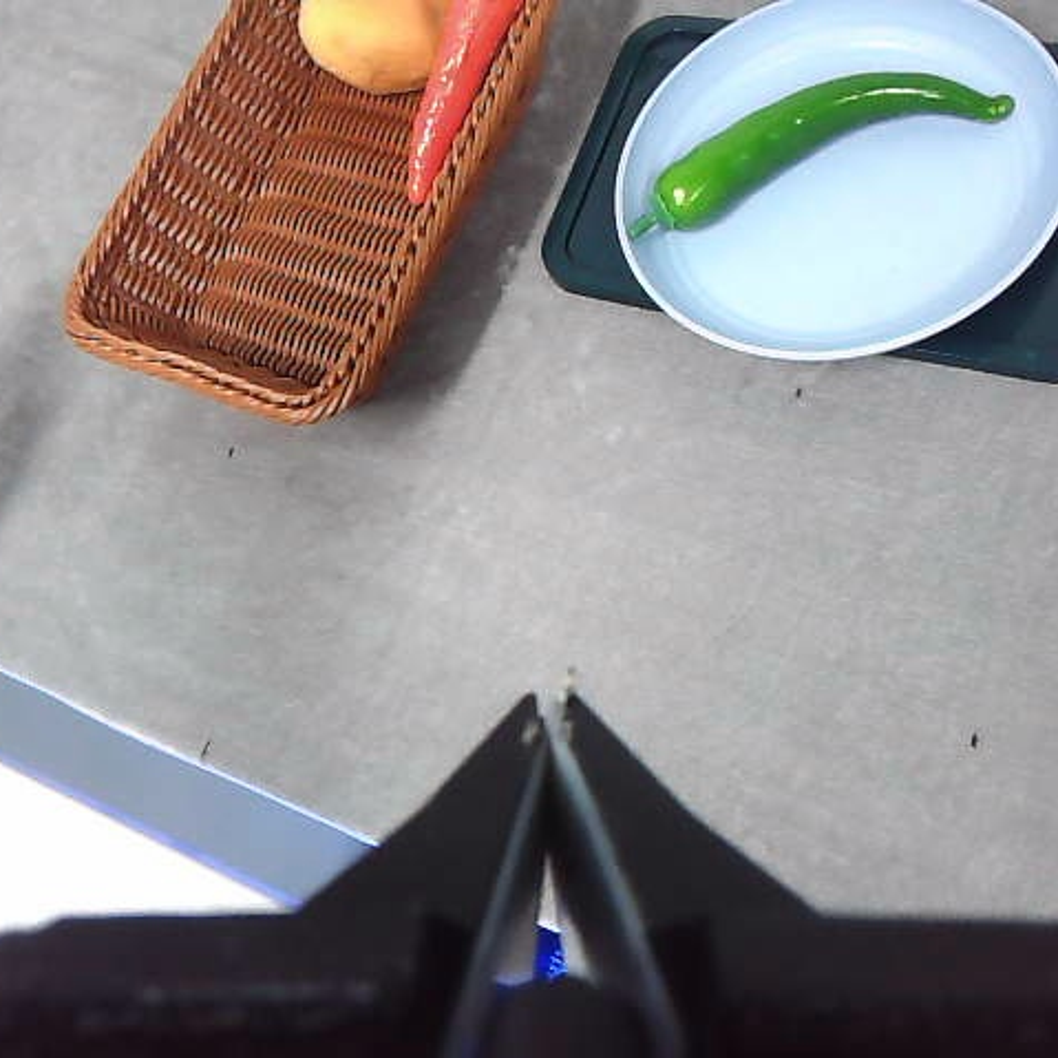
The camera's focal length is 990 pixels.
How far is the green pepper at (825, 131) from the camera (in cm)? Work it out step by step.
True span ≈ 14.1 cm
Edge pixels: (653, 192), (959, 84)
Span in the image = sqrt((959 - 653)^2 + (192 - 84)^2) = 324 px
Distance from the camera = focal length * true span / span in the image = 990 * 14.1 / 324 = 43.1 cm
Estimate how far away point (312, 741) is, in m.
0.47
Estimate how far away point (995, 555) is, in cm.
40.1
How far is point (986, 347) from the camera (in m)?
0.42
